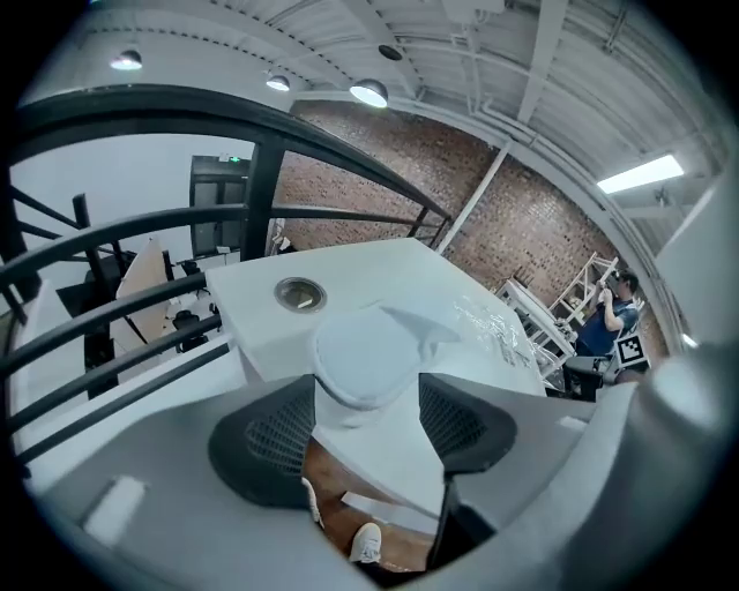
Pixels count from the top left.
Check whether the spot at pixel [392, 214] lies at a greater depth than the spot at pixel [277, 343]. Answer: yes
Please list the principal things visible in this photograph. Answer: White table, dark railing, brick wall, ceiling lamps, door, person, shoes, clear plastic, black-and-white marker
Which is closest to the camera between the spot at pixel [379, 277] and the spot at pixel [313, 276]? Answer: the spot at pixel [313, 276]
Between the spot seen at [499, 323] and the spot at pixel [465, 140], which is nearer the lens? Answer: the spot seen at [499, 323]
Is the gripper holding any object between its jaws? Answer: No, the gripper's jaws are open and do not hold any object.
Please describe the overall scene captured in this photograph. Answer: The photograph presents a fisheye view of an indoor space with a white ceiling, hanging lamps and a brick wall. A white table stands beside a dark railing, beyond which a lower area with furniture and a door is visible. On the right, a person in a dark top is seated with both hands raised near the face.
